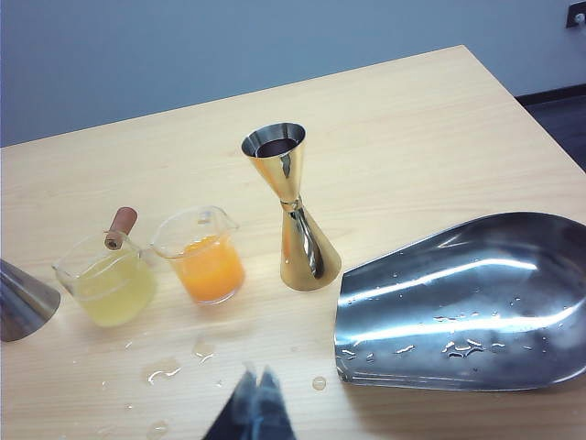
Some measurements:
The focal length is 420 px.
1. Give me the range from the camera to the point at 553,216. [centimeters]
25.9 centimeters.
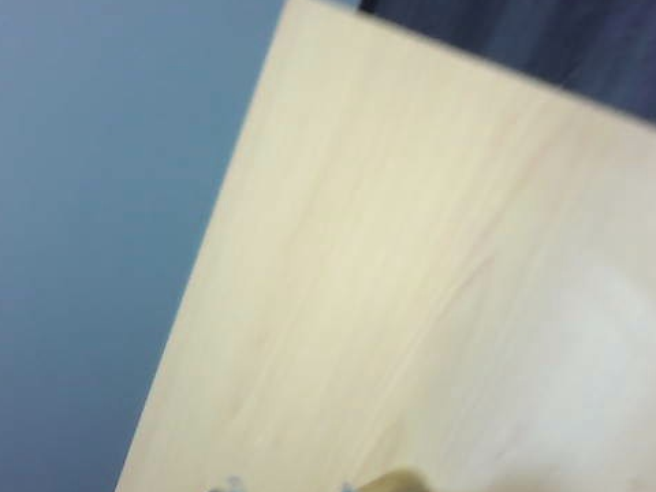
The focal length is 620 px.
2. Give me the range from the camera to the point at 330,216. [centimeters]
48.9 centimeters.
